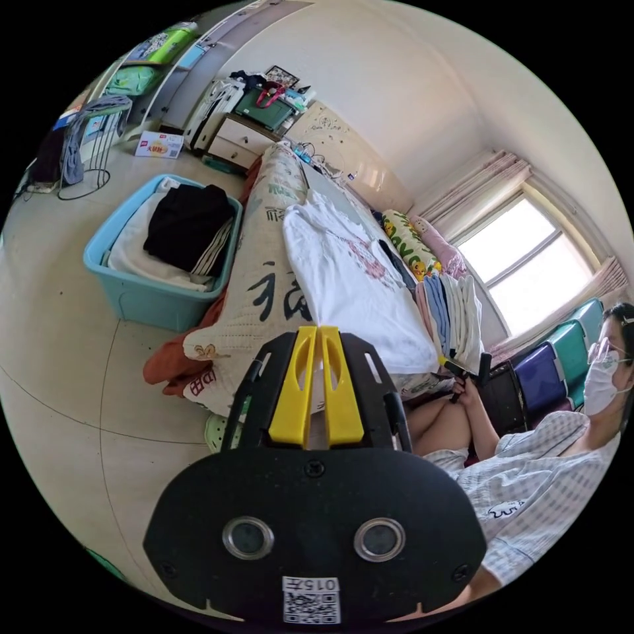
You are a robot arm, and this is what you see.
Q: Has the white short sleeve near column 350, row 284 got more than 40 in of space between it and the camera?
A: no
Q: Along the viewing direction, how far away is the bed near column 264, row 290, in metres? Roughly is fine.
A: about 0.27 m
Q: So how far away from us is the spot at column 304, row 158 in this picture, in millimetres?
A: about 1354 mm
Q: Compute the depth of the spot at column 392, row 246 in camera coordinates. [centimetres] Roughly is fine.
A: about 166 cm
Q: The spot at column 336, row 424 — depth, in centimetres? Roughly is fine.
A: about 6 cm
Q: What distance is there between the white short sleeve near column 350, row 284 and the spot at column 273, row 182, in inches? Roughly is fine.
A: about 21 in
